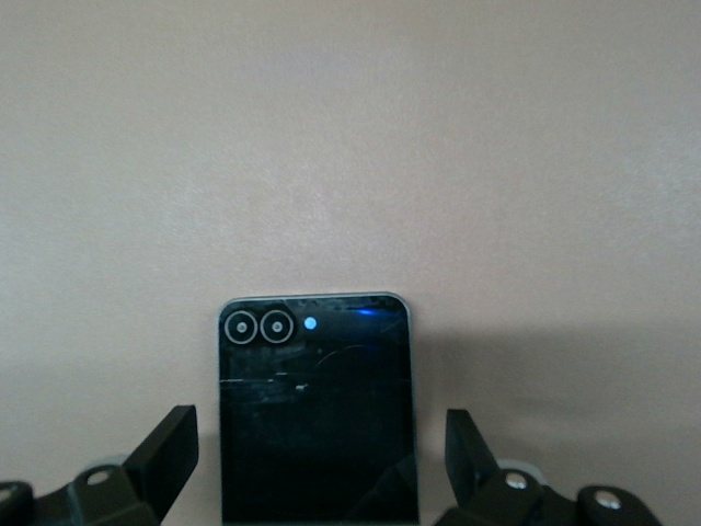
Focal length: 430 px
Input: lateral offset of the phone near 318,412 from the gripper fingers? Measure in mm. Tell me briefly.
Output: 2 mm to the left to line up with the phone near 318,412.
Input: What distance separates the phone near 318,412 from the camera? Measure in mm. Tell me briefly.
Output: Estimated at 152 mm.
